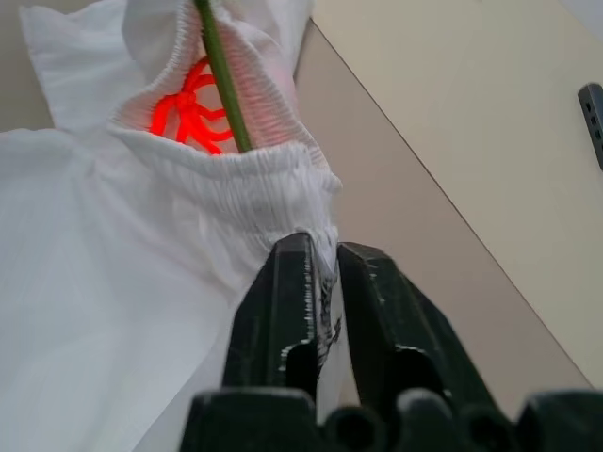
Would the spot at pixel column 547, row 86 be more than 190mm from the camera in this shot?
Yes
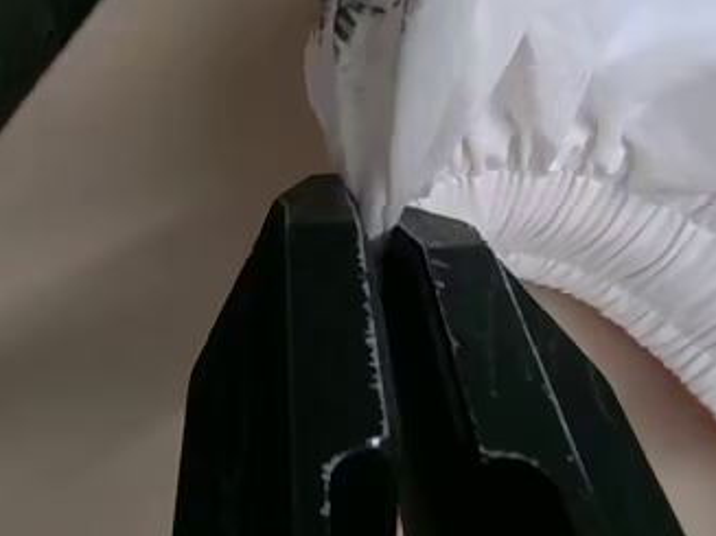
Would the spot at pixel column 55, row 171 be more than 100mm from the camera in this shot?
Yes
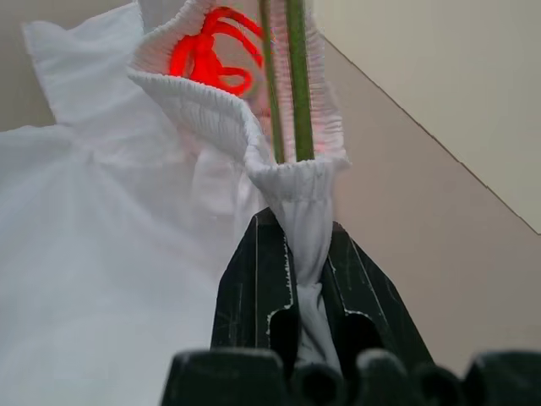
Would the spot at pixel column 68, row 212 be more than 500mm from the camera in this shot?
No
